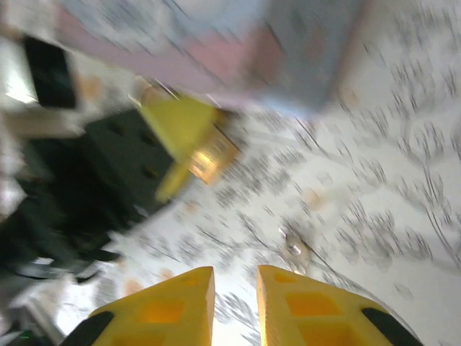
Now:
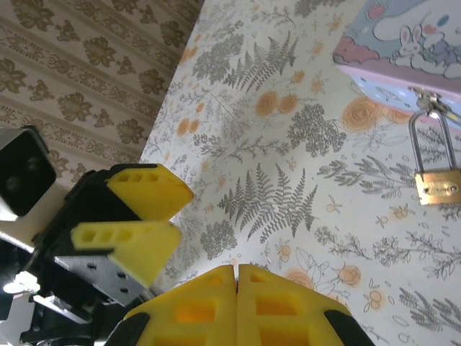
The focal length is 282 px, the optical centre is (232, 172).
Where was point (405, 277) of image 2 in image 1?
hidden
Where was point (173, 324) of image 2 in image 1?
on the gripper
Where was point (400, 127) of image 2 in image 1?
hidden
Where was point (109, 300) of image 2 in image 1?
moved
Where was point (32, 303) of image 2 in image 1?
out of view
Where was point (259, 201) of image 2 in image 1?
hidden
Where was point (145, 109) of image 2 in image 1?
out of view
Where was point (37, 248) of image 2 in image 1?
out of view
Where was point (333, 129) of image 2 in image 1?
hidden
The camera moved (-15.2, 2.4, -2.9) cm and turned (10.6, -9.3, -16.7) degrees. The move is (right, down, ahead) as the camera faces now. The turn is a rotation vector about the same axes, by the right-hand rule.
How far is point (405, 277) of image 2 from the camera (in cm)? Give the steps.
Match in image 1: hidden, so can't triangulate
Depth by eye ~ 22.1 cm
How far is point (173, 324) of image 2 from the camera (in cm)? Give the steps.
Match in image 1: it moves with the camera, so can't triangulate
Depth by eye ~ 6.1 cm
